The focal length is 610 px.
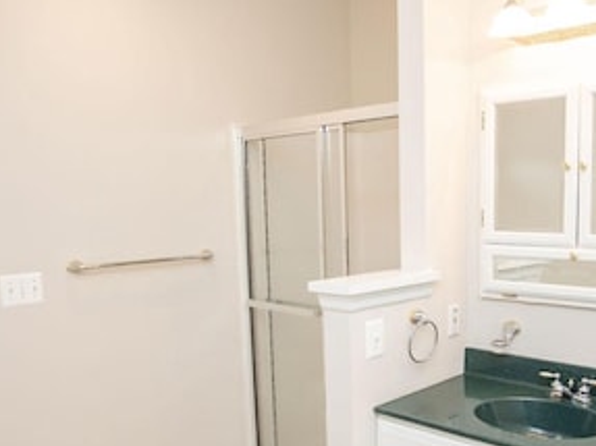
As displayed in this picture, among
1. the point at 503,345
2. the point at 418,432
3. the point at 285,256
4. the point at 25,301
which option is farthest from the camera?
the point at 285,256

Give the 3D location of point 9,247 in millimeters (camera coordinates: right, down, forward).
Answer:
(-1109, 115, 2587)

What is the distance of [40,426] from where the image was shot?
8.65 ft

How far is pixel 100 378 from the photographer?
2.80 m

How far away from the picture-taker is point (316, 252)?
2997 millimetres

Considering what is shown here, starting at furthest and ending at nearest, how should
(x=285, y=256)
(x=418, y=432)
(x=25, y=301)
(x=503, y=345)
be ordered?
(x=285, y=256) > (x=25, y=301) > (x=503, y=345) > (x=418, y=432)

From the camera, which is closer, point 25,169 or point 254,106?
point 25,169

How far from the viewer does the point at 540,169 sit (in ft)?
6.86

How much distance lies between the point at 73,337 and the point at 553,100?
2.15 meters

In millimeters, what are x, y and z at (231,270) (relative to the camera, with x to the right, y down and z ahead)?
(-327, 259, 3237)

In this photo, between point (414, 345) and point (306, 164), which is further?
point (306, 164)

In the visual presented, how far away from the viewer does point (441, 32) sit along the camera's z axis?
224 centimetres

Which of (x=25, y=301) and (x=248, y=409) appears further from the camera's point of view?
(x=248, y=409)

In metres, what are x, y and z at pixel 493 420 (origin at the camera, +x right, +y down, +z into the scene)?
(0.67, 0.67, 1.96)

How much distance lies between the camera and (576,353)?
2.03 m

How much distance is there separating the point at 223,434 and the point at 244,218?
1.13 m

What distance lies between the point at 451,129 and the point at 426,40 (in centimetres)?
32

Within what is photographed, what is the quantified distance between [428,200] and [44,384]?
5.77ft

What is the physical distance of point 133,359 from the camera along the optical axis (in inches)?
114

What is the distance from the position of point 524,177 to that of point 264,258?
4.96ft

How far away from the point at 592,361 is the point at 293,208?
1626 mm

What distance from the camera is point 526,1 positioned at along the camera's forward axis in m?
2.19

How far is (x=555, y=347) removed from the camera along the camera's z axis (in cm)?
208
